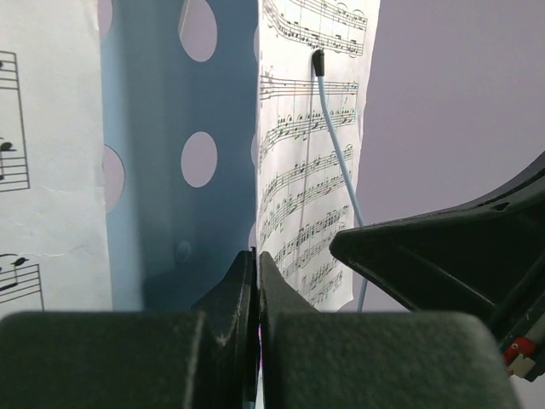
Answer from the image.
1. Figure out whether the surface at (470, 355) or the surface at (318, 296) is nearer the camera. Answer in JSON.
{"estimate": "surface at (470, 355)"}
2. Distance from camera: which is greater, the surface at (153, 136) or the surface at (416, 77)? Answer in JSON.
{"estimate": "surface at (416, 77)"}
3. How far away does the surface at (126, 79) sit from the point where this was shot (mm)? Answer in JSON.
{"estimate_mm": 106}
